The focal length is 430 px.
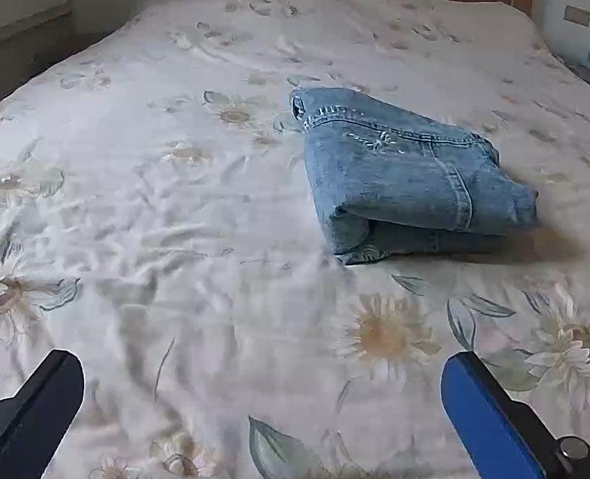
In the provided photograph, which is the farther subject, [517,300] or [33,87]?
[33,87]

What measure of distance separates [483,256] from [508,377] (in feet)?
0.496

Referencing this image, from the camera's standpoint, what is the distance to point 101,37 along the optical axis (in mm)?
1922

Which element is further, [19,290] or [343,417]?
[19,290]

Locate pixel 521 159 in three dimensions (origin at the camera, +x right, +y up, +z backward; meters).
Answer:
(0.357, 0.122, -0.597)

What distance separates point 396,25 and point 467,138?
1047 millimetres

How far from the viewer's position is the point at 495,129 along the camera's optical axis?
68.3cm

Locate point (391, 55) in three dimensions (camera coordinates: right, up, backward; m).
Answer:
(0.267, 0.493, -1.060)

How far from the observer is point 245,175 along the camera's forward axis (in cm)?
51.9

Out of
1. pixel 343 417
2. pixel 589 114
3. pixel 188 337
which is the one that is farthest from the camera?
pixel 589 114

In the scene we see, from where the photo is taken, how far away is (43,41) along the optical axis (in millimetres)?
1686

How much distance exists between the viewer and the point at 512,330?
33.5 centimetres

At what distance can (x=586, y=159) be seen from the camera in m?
0.618

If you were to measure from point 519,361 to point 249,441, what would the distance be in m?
0.223

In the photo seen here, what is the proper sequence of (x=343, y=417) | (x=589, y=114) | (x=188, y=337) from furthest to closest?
1. (x=589, y=114)
2. (x=188, y=337)
3. (x=343, y=417)

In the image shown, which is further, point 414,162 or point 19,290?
point 414,162

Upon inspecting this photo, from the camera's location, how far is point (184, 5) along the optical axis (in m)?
1.383

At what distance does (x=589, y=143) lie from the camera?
679 millimetres

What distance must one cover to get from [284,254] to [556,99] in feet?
3.006

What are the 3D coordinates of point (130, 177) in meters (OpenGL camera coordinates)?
(-0.210, 0.079, -0.516)

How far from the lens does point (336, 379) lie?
295mm

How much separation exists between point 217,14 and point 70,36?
1193 mm

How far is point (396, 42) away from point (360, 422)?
1.209 meters
